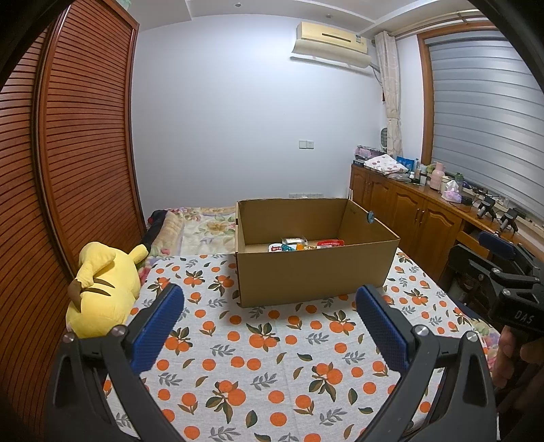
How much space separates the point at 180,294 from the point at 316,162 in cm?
231.2

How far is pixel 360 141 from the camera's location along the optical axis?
2.17 meters

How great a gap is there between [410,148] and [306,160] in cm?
117.7

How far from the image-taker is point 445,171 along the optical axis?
1.35m

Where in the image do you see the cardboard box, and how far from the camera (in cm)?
[313, 274], 34.0 cm

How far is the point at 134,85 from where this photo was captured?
4.819 feet

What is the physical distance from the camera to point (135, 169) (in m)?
1.88

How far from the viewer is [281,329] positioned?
31.5 centimetres

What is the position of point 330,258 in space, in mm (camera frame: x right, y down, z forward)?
(98, 53, 328)

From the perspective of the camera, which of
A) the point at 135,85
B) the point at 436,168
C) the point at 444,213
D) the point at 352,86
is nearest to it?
the point at 444,213

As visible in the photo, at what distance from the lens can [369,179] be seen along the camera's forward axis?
197.8 centimetres

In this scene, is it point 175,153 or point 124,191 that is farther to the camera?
point 175,153

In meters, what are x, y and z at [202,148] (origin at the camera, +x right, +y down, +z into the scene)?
(-0.688, -0.783, 1.947)

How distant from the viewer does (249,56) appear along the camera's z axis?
159.2 cm

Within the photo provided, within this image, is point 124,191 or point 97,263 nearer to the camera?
point 97,263

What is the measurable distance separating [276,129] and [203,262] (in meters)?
1.88

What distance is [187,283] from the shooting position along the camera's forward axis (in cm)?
40.8

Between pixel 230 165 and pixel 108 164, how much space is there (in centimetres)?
140.2
